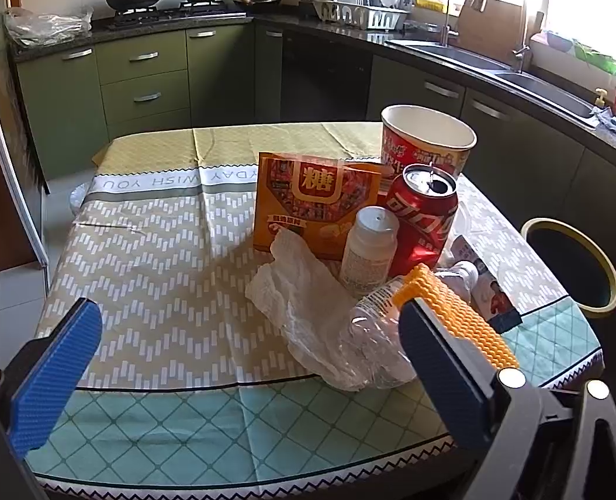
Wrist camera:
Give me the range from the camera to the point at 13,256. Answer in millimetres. 1117 millimetres.
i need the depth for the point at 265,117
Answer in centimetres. 193.2 centimetres.
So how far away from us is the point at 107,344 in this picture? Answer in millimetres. 275 millimetres.
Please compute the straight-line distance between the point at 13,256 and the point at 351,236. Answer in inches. 57.8 inches.
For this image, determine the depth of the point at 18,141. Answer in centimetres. 112.9 centimetres.
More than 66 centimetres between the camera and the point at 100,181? No.
